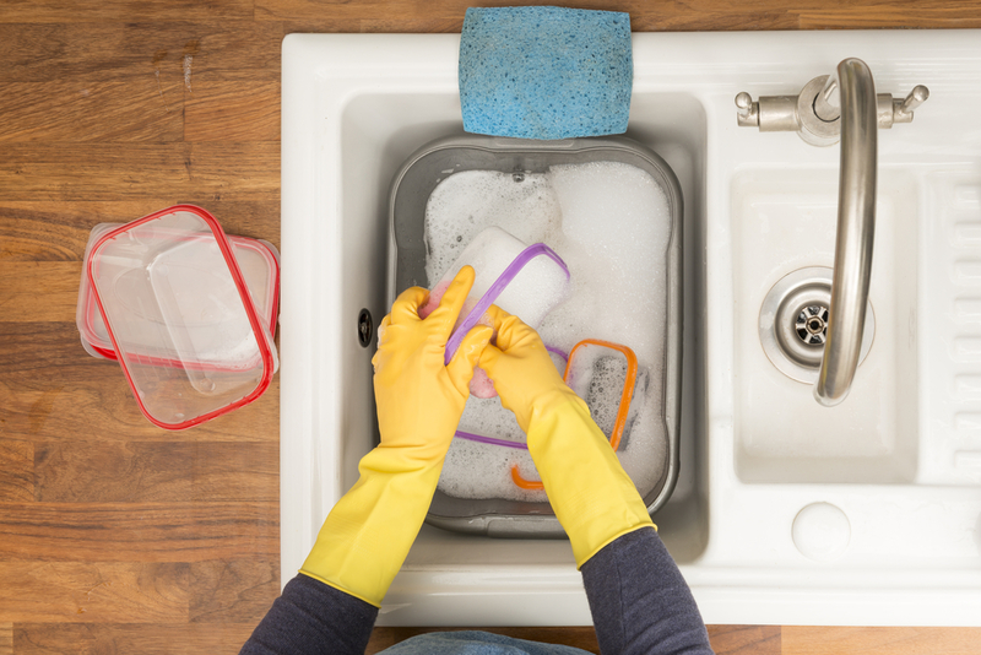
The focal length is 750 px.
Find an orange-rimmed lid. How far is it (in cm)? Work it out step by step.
Pixel: (581, 388)
Edges: (535, 490), (619, 345)
Span in pixels = √((619 - 535)² + (490 - 345)²) = 168 px
Actual span ≈ 15.1 cm
Depth = focal length · actual span / span in pixels = 750 · 15.1 / 168 = 67.4 cm
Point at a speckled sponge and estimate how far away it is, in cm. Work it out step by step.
Pixel: (546, 71)
Edges: (460, 70), (633, 72)
Span in pixels = √((633 - 460)² + (72 - 70)²) = 173 px
Actual span ≈ 13.4 cm
Depth = focal length · actual span / span in pixels = 750 · 13.4 / 173 = 58.1 cm
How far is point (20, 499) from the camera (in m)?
0.65
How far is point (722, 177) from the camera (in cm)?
58.4
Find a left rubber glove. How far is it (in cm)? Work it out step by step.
Pixel: (404, 443)
Edges: (352, 595), (460, 269)
Span in pixels = √((460 - 352)² + (595 - 269)²) = 343 px
Actual span ≈ 27.1 cm
Depth = focal length · actual span / span in pixels = 750 · 27.1 / 343 = 59.3 cm
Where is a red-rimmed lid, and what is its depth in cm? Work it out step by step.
Pixel: (180, 318)
Edges: (139, 220), (220, 413)
Span in pixels = √((220 - 139)² + (413 - 220)²) = 209 px
Actual span ≈ 17.5 cm
Depth = focal length · actual span / span in pixels = 750 · 17.5 / 209 = 62.8 cm
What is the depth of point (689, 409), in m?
0.68
